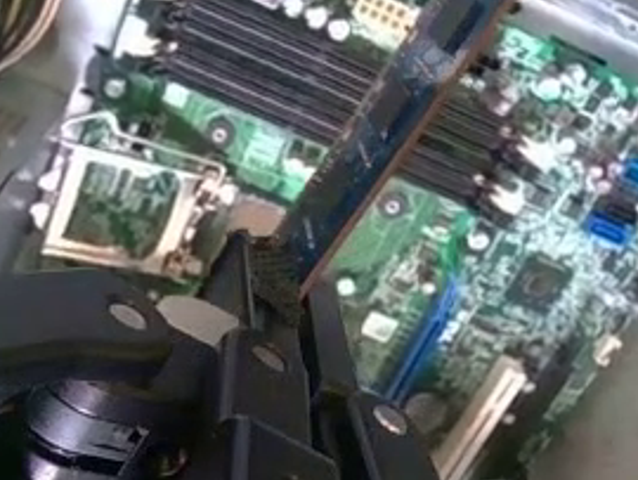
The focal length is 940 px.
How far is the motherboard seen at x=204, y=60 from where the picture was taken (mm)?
350 mm
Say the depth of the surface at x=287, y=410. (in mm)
115 mm
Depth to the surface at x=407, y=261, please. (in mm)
391 mm
